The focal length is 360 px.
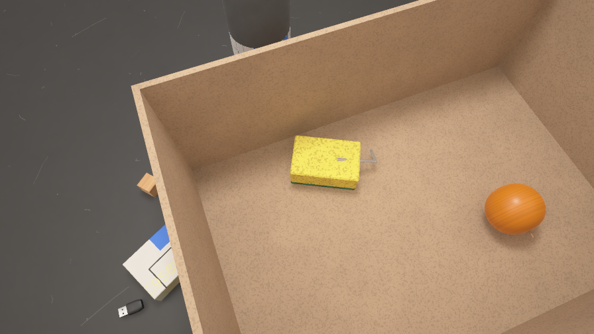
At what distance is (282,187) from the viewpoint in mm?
573

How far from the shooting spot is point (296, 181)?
56.4cm

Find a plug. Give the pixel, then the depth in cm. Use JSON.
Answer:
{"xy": [131, 308], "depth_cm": 49.2}

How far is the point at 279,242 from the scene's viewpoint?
0.54 metres

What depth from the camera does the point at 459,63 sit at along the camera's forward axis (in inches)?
24.01

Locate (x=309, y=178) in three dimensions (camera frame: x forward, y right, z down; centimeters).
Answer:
(54.8, 1.9, 1.8)

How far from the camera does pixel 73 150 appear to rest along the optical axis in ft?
1.98

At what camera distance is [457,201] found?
564 mm

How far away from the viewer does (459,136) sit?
0.61 metres

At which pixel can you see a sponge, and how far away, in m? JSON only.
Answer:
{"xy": [324, 164], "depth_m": 0.546}

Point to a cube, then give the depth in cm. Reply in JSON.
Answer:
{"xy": [148, 185], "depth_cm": 55.2}

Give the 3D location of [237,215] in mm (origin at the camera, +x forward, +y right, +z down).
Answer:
(554, -92, 74)

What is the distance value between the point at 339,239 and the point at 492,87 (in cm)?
40.1

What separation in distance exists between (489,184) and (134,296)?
56.1 centimetres

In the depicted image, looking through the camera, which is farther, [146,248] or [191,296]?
[146,248]

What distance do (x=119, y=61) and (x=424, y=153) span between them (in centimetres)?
57.8

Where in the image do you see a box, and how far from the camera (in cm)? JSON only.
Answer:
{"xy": [154, 266], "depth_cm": 49.9}

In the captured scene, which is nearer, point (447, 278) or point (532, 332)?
point (532, 332)

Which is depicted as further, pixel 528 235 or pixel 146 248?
pixel 528 235

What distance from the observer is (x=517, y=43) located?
2.024 feet

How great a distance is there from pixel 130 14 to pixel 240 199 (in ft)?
1.53
